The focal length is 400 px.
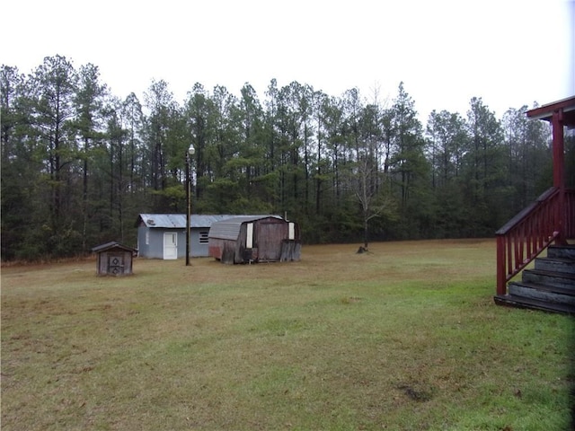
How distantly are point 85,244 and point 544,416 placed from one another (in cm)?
2768

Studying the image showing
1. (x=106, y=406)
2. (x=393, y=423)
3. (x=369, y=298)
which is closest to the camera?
(x=393, y=423)

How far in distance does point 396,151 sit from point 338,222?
9873 mm

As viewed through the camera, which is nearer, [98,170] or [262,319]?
[262,319]

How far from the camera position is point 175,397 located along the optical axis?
3717 mm

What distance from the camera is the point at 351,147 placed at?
1490 inches

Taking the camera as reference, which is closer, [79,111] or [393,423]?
[393,423]

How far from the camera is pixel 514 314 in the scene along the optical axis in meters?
5.50

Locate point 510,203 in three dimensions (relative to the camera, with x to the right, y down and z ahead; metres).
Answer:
(22.22, -1.21, 40.03)

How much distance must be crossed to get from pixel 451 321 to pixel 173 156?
30.2 metres

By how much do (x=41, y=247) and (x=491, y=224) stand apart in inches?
1525

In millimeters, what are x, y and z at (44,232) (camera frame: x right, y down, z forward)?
(-14721, 1007, 24359)

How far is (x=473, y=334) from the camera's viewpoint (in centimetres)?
481

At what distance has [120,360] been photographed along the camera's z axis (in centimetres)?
482

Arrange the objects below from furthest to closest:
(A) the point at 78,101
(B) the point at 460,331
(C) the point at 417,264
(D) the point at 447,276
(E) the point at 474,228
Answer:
(E) the point at 474,228 → (A) the point at 78,101 → (C) the point at 417,264 → (D) the point at 447,276 → (B) the point at 460,331

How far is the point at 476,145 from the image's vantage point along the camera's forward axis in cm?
4188

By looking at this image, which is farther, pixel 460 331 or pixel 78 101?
pixel 78 101

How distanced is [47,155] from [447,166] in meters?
37.8

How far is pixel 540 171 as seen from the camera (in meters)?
28.9

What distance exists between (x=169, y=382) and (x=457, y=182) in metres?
42.2

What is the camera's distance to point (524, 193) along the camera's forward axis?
129ft

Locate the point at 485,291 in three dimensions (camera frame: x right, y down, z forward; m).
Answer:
(3.75, 1.44, 7.61)

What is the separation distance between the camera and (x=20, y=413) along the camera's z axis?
3574 mm
